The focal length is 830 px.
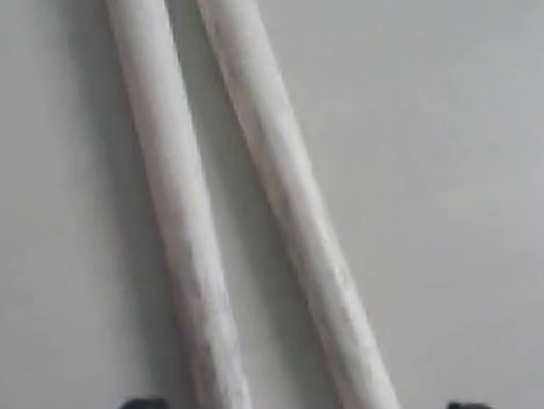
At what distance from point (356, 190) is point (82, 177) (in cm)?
7.3

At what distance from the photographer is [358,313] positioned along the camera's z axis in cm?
22.6

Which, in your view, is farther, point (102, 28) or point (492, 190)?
point (492, 190)

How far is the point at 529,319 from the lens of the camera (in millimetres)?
242

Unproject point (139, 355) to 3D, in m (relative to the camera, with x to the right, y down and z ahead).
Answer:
(-0.034, 0.039, 0.213)

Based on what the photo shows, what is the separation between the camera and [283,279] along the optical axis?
0.224 metres

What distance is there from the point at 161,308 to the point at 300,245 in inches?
1.57

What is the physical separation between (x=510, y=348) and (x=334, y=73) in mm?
95

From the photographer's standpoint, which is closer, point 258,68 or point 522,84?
point 258,68

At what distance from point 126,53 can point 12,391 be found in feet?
0.287

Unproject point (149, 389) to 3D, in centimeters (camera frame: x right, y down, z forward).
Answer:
(-3.1, 4.7, 21.4)

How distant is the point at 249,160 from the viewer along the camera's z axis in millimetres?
223

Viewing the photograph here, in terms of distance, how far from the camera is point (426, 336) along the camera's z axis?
0.766 feet

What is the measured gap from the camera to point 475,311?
23.7cm

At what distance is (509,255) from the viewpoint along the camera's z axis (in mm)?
240

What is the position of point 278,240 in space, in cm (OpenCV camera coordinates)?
(0.2, 1.0, 22.4)

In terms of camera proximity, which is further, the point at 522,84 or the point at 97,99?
the point at 522,84

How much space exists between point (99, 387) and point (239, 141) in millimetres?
73

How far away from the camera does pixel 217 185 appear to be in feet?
0.723

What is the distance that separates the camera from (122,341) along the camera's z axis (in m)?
0.212

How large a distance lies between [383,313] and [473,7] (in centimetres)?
9.1
